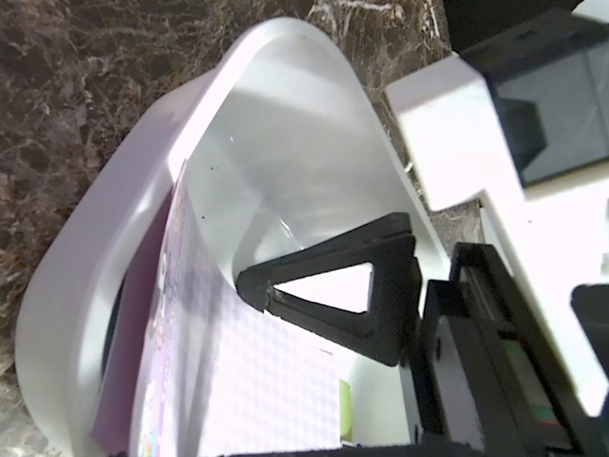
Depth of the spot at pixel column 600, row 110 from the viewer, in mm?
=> Roughly 123mm.
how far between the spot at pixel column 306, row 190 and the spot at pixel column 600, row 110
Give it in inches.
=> The distance is about 5.4in.
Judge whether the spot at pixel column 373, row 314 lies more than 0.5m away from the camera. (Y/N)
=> N
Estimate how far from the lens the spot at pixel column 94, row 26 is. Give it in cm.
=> I'd say 16.8cm.
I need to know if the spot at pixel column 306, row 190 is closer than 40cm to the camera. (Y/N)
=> Y
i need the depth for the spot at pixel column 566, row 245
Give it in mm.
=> Around 138mm.
